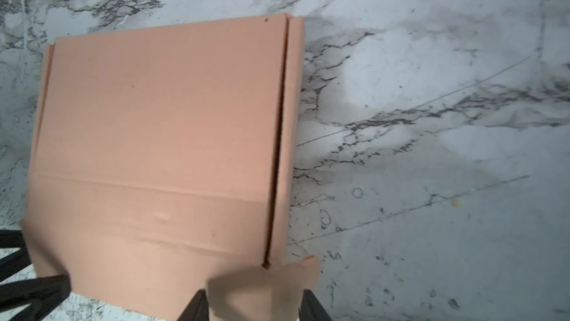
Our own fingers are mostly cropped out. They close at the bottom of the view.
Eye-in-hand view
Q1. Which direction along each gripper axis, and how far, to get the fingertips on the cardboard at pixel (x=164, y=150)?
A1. left 4.5 centimeters, up 5.3 centimeters, forward 3.6 centimeters

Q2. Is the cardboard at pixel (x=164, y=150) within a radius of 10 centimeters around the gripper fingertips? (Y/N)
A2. Y

